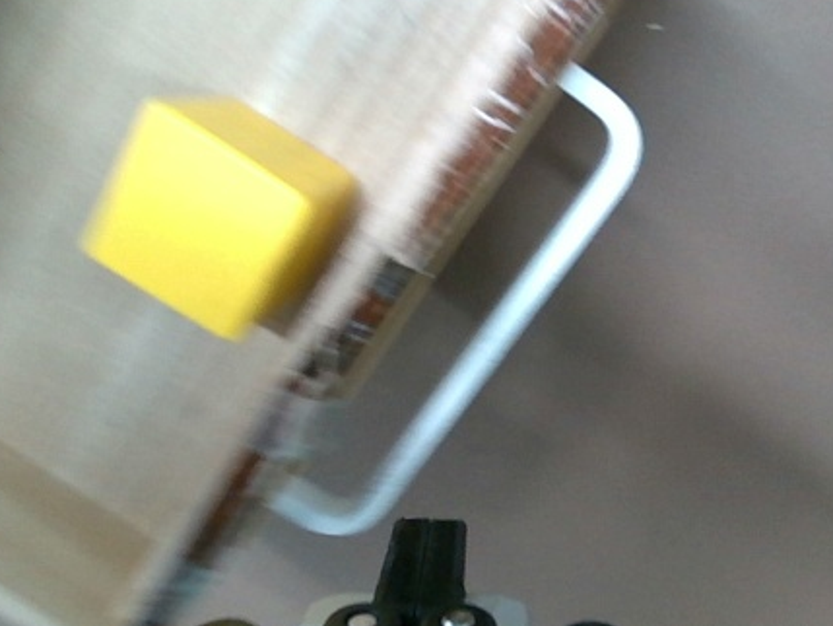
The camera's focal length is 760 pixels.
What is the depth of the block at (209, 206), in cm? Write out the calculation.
True span ≈ 6.4 cm
Edge pixels: (121, 152), (318, 273)
Span in the image = sqrt((318 - 121)^2 + (273 - 152)^2) = 231 px
Depth = focal length * true span / span in the image = 760 * 6.4 / 231 = 21.1 cm
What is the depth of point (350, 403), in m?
0.396
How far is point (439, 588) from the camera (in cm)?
13.2
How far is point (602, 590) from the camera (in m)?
0.402
